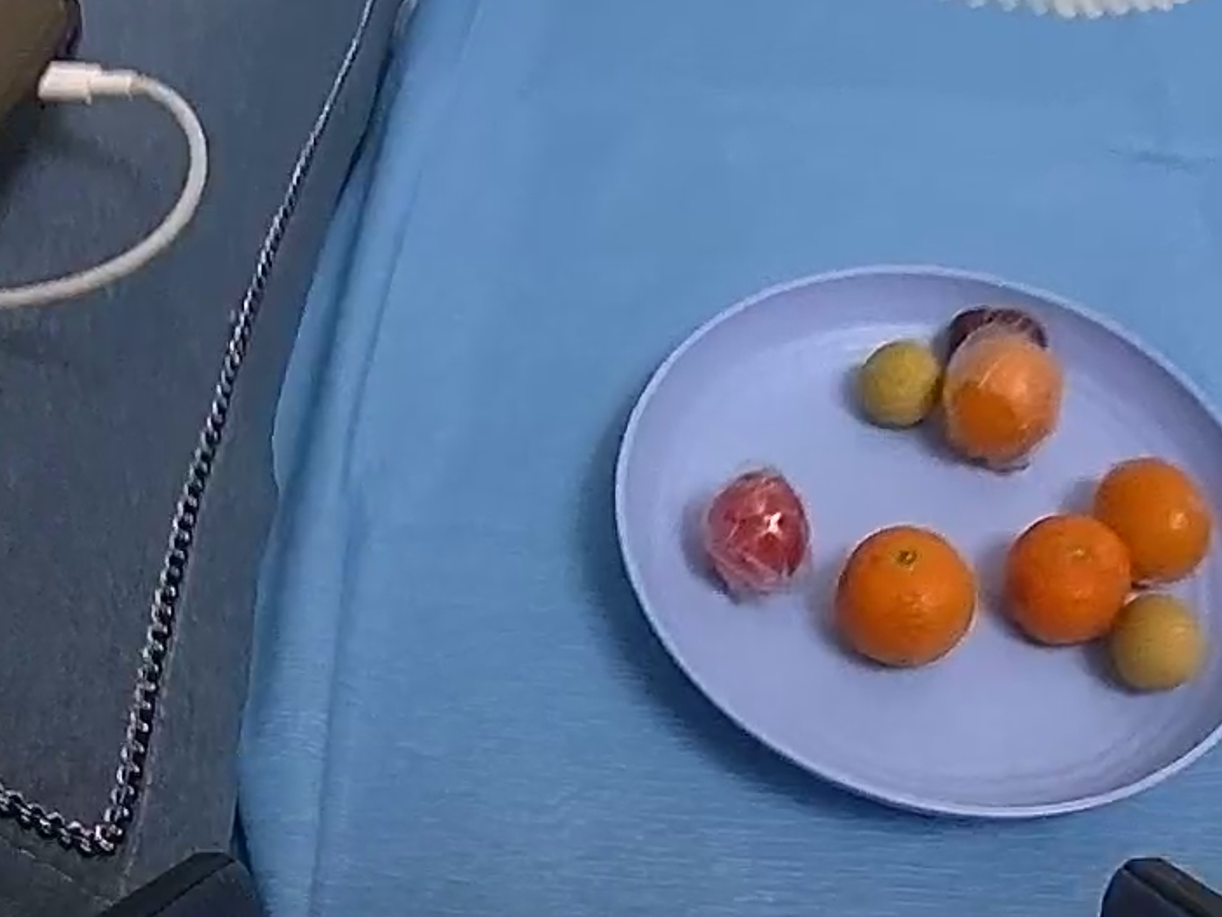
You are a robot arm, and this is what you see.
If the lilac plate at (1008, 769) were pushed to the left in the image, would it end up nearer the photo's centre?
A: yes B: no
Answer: A: yes
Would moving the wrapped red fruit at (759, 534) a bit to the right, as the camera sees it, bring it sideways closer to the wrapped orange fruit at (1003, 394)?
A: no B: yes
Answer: B: yes
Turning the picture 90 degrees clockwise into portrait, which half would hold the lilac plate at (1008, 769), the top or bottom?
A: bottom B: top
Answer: A: bottom
